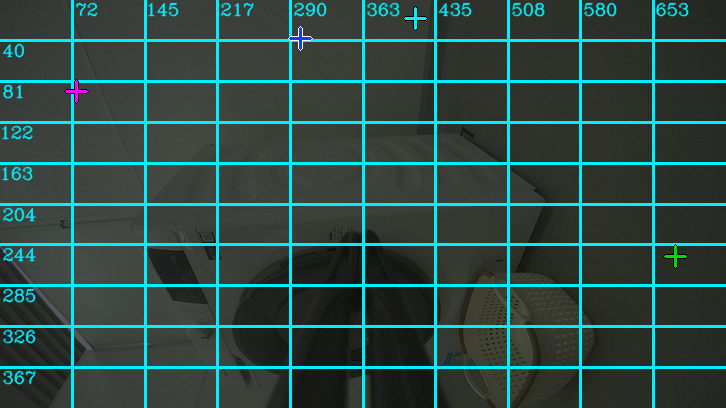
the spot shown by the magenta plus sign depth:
67.1 cm.
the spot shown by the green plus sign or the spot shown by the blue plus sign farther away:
The spot shown by the blue plus sign.
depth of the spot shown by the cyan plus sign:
70.5 cm.
